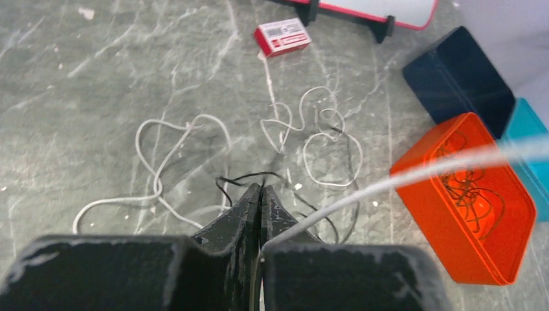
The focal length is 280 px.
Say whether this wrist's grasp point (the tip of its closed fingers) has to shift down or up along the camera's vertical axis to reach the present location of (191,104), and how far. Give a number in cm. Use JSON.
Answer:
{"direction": "up", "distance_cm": 6.9}

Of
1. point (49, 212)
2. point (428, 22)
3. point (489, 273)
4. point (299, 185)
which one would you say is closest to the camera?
point (49, 212)

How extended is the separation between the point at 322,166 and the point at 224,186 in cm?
12.2

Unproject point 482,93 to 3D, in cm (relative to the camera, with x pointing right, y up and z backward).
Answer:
(41.8, 12.7, -55.3)

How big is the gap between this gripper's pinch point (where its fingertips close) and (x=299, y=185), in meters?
0.155

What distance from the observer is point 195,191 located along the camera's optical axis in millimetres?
246

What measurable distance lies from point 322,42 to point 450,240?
0.311 metres

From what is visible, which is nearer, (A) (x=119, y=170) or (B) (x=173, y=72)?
(A) (x=119, y=170)

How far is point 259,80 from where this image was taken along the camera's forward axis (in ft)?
1.058

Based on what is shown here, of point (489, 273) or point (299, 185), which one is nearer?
point (299, 185)

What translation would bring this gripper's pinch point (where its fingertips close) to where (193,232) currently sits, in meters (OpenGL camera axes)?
(-0.061, -0.046, -0.086)

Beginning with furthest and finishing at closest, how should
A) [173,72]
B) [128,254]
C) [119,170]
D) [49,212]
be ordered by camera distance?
1. [173,72]
2. [119,170]
3. [49,212]
4. [128,254]

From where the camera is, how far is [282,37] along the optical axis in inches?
13.37

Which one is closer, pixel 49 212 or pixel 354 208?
pixel 49 212

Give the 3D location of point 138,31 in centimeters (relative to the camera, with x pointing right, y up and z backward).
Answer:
(-13.2, 12.3, -27.0)

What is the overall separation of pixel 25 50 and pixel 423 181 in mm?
411

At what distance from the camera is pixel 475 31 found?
71.4cm

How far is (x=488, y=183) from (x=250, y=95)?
41.7cm

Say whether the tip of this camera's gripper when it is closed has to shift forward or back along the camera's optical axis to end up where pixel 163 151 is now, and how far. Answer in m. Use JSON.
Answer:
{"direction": "forward", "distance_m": 0.096}

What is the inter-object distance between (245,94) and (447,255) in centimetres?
32.4

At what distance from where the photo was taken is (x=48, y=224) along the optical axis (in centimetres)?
19.2

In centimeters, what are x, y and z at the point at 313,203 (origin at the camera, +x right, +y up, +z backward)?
(4.3, -4.9, -30.2)

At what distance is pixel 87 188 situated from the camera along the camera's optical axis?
209 millimetres

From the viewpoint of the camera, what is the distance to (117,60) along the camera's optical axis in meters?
0.252

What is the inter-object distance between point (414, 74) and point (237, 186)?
1.202 feet

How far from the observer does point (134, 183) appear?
0.225 meters

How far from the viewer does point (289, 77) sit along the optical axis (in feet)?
1.134
